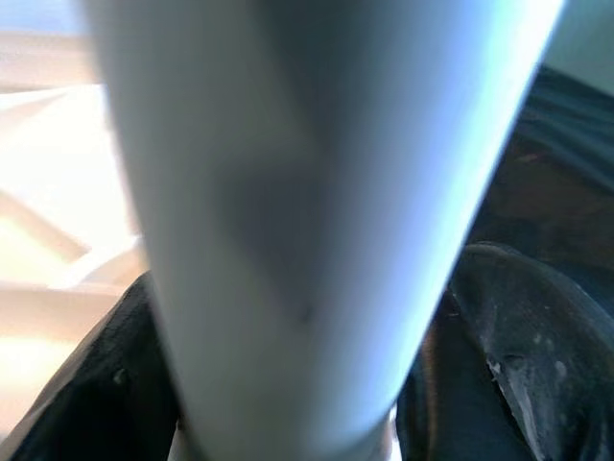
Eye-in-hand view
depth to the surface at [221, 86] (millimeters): 45
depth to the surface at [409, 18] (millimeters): 40
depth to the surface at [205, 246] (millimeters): 54
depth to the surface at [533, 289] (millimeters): 67
